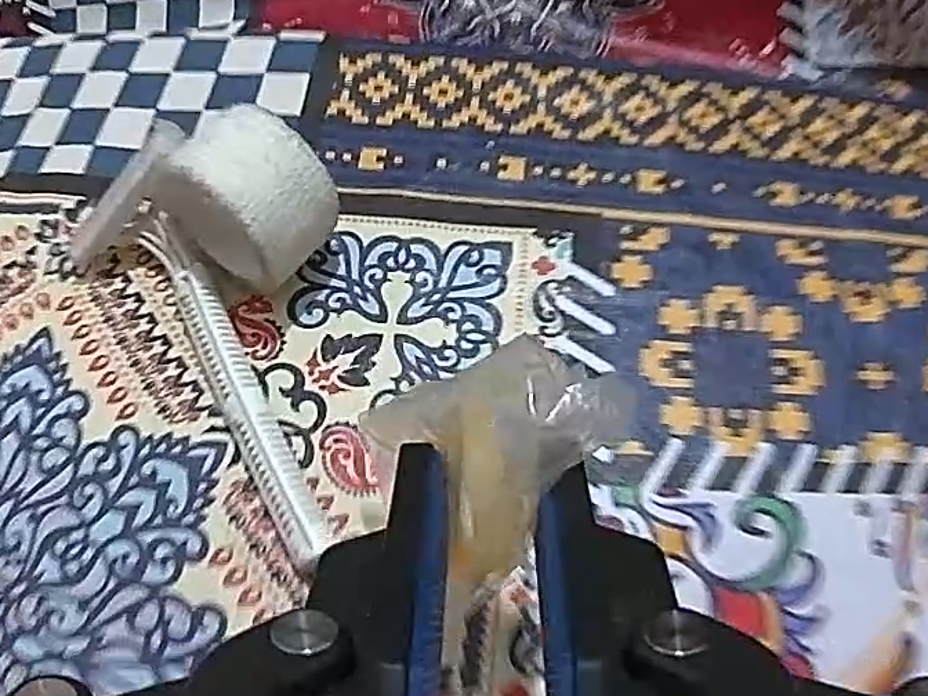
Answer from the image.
The estimated width of the white tape roll @ (252, 198) is 36 millimeters.
